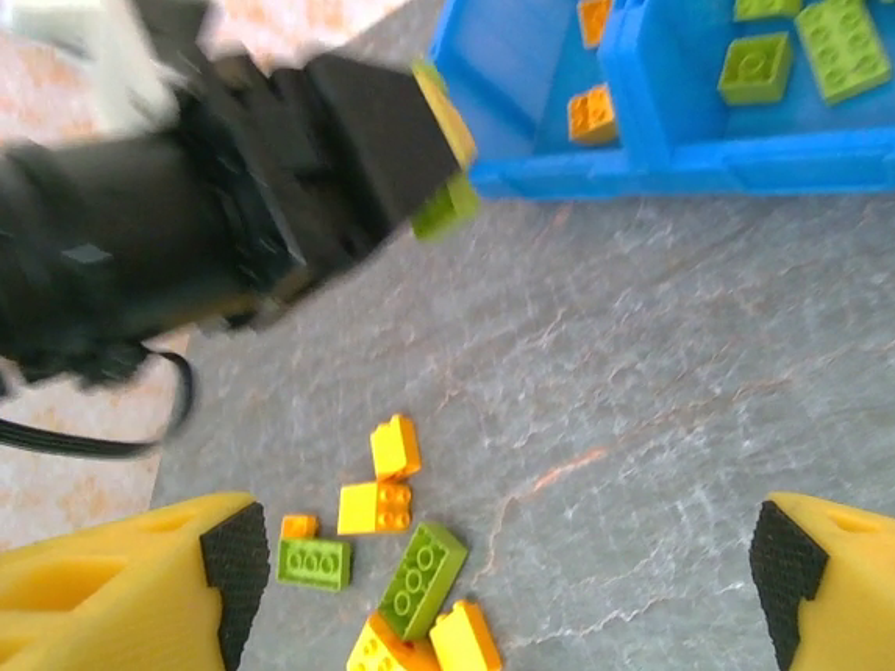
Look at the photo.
**If this image were displayed normally, would the green lego at x=845, y=50 show up on the left or right half?**
right

**In the camera view, which side of the green lego at x=845, y=50, left or right, faces away from the gripper?**
right

